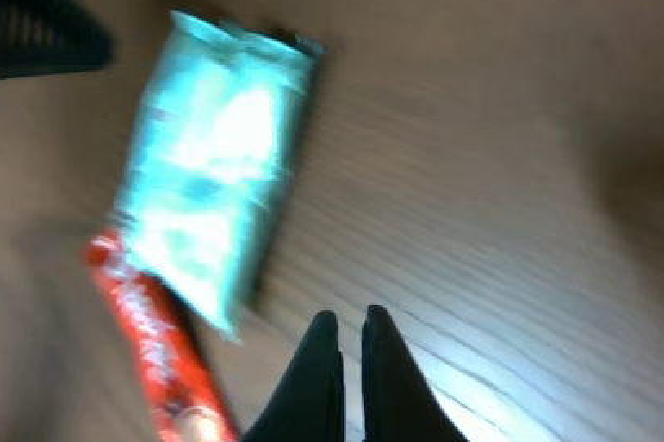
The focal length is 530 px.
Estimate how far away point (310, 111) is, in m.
0.23
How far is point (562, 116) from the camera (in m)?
0.18
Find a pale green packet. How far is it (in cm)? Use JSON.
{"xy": [222, 101], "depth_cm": 22.6}
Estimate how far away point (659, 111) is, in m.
0.16
